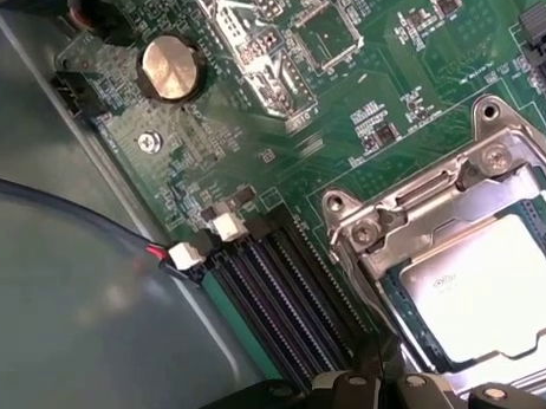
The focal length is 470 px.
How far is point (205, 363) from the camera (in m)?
0.165
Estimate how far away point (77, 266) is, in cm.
13.8
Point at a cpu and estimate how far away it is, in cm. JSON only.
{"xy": [488, 290], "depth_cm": 14.6}
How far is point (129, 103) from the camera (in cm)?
16.5
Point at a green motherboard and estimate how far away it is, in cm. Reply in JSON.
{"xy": [353, 90], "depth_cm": 14.6}
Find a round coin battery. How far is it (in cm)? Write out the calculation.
Pixel: (170, 65)
Opposite edges: (155, 38), (188, 95)
Size in the image = √((188 − 155)² + (95 − 38)²) = 66 px
Actual size ≈ 2.1 cm
Depth = focal length × actual size / size in the image = 470 × 2.1 / 66 = 15.0 cm
